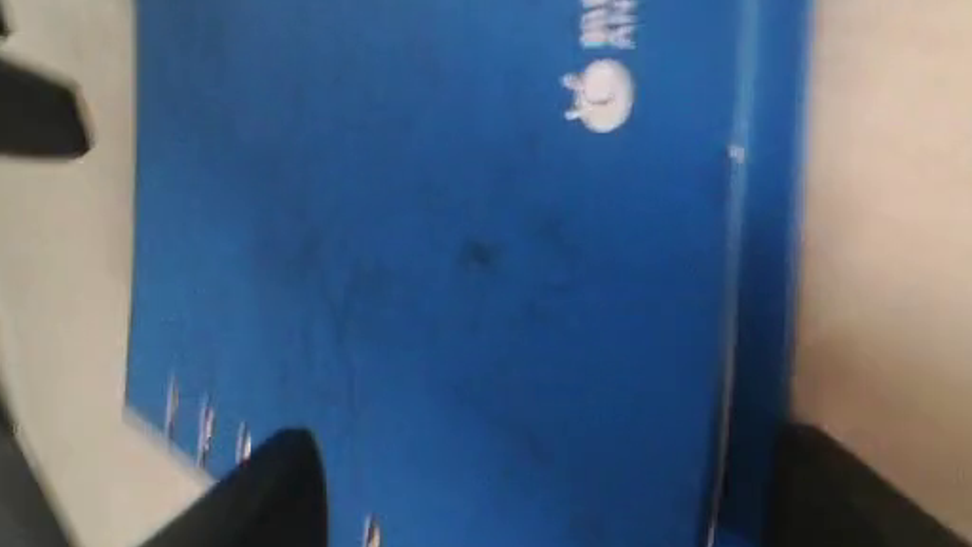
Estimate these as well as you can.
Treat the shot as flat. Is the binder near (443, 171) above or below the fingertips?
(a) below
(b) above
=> b
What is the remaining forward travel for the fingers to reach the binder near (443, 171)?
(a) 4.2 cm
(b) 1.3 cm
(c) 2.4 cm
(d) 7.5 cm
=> a
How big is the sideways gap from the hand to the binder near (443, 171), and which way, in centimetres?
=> 1.6 cm left
